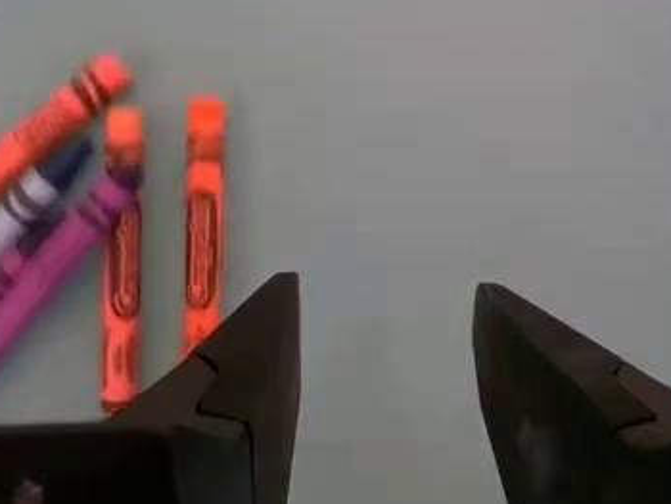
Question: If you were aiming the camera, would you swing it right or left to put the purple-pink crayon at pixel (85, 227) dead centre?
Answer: Left.

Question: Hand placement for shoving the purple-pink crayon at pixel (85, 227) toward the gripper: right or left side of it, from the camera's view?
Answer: Left.

